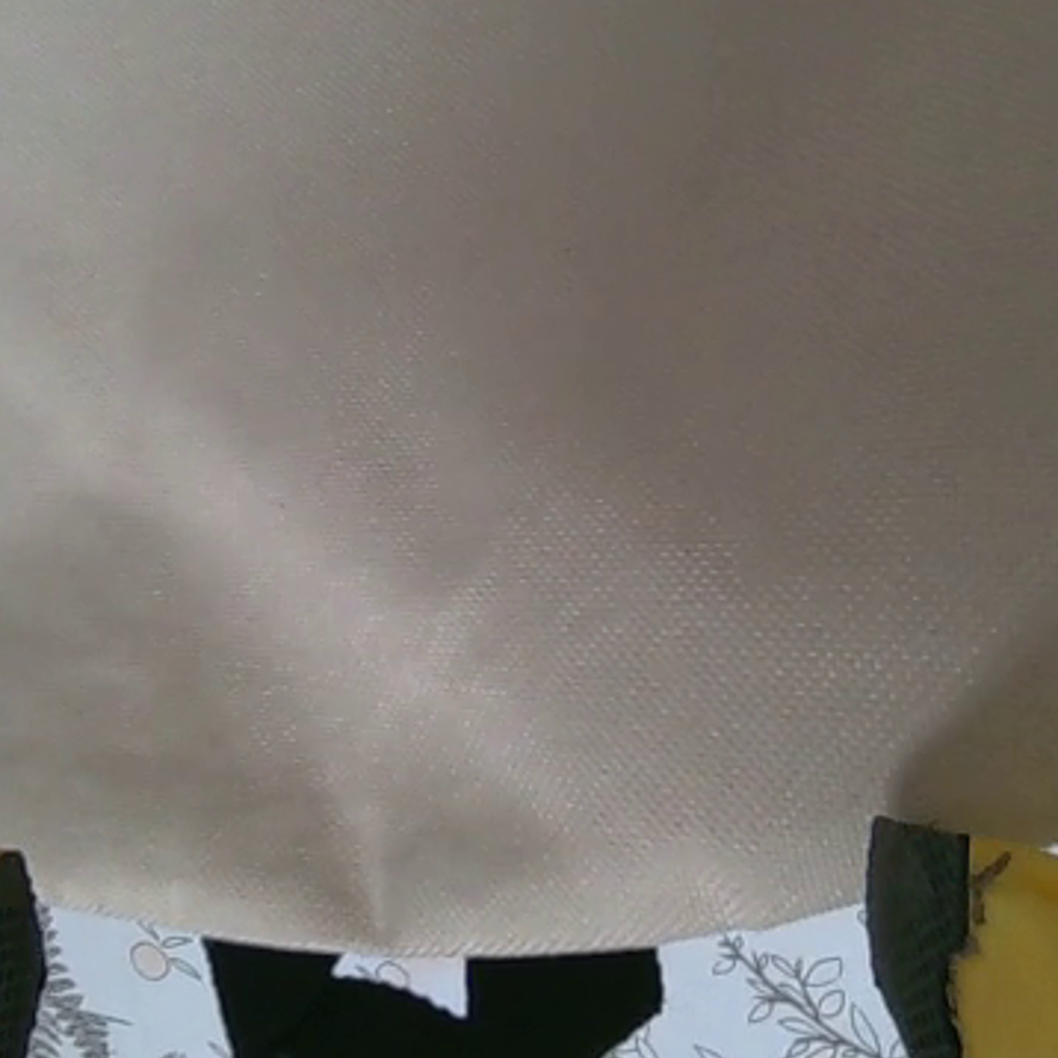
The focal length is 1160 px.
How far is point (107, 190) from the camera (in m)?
0.165
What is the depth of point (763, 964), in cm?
16.8
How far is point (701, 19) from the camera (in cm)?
13.3
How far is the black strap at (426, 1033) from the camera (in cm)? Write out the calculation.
Real size ≈ 5.2 cm
Edge pixels: (230, 1030), (626, 1038)
Size in the image = sqrt((626 - 230)^2 + (1038 - 1030)^2) = 396 px
Depth = focal length * real size / size in the image = 1160 * 5.2 / 396 = 15.2 cm
